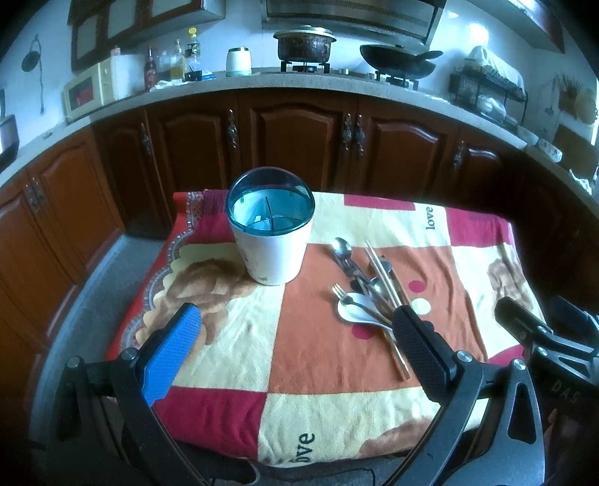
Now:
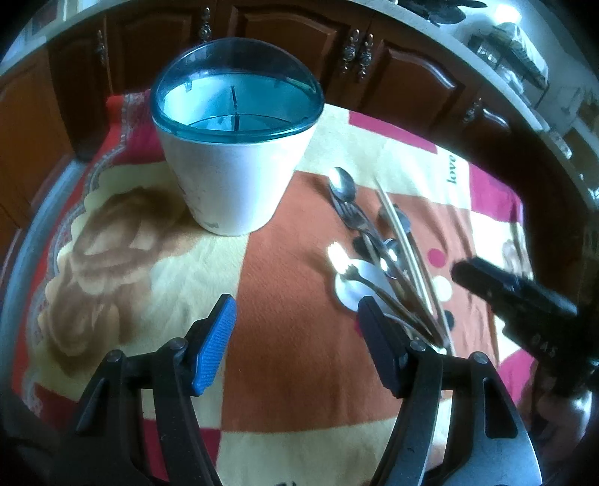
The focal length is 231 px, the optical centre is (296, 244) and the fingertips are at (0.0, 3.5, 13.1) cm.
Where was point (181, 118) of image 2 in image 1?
[241, 219]
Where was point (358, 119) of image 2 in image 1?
[351, 200]
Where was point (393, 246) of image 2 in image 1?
[378, 282]
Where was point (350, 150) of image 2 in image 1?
[347, 224]
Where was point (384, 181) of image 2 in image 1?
[373, 240]
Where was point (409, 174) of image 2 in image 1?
[392, 231]
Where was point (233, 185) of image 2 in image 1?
[274, 256]
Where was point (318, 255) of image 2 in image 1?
[327, 292]
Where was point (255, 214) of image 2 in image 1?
[288, 272]
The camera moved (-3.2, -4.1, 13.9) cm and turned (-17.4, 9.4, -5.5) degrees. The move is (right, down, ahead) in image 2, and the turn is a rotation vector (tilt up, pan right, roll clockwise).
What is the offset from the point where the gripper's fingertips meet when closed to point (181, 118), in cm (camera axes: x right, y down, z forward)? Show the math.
Match in image 1: (241, 219)
Lens distortion: too large to triangulate
Depth ≈ 14.0 cm
Right of the camera ≈ -8.7 cm
Down from the camera ≈ -9.6 cm
From the fingertips = (right, down, depth) - fingertips = (-8.7, -9.6, 14.0) - (0.0, 3.5, 13.1) = (-8.7, -13.1, 0.9) cm
Between the fingers? no
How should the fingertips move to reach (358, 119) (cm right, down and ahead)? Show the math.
Match in image 1: (351, 200)
Lens distortion: too large to triangulate
Depth ≈ 27.5 cm
Right of the camera ≈ 8.5 cm
Down from the camera ≈ -17.2 cm
From the fingertips = (right, down, depth) - fingertips = (8.5, -17.2, 27.5) - (0.0, 3.5, 13.1) = (8.5, -20.7, 14.4) cm
Between the fingers? no
